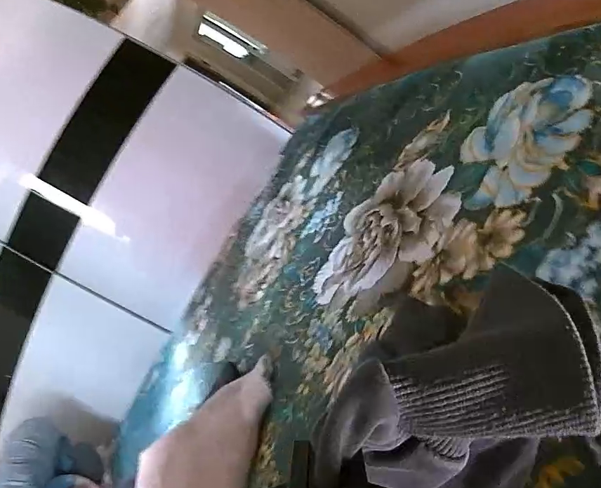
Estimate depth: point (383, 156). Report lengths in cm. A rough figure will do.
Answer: Approximately 74 cm.
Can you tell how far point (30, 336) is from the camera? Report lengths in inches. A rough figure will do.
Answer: Approximately 64 in.
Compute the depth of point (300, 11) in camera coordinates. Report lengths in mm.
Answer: Approximately 2665 mm.
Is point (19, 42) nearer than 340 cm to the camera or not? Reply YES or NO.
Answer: YES.
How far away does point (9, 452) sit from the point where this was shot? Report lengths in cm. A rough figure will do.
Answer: Approximately 109 cm.
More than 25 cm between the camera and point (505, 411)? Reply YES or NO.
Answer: NO.
